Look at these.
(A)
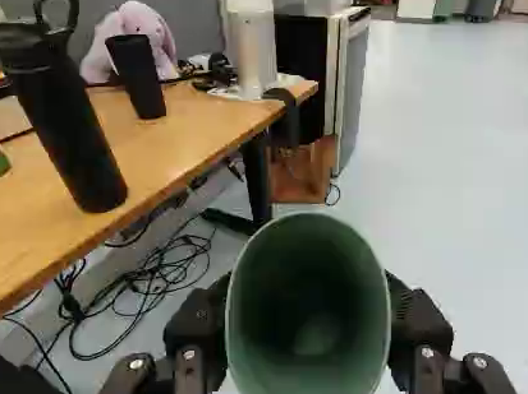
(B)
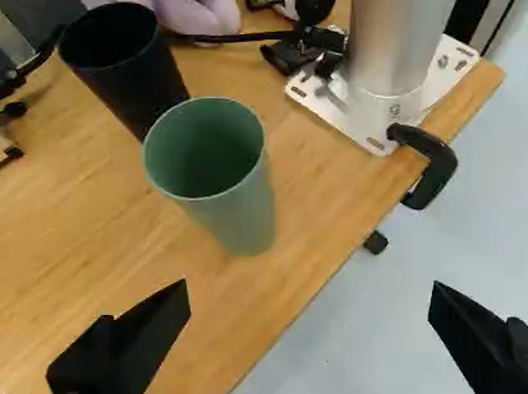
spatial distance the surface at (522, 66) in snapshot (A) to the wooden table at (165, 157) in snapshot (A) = 459 centimetres.
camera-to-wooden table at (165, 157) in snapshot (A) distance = 65 centimetres.
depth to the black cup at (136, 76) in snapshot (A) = 74 centimetres.
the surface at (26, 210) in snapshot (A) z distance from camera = 54 centimetres.
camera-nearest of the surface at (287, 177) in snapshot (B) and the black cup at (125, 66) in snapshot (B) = The black cup at (125, 66) in snapshot (B).
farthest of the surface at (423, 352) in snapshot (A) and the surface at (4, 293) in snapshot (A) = The surface at (4, 293) in snapshot (A).
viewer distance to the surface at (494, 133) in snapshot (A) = 214 centimetres.
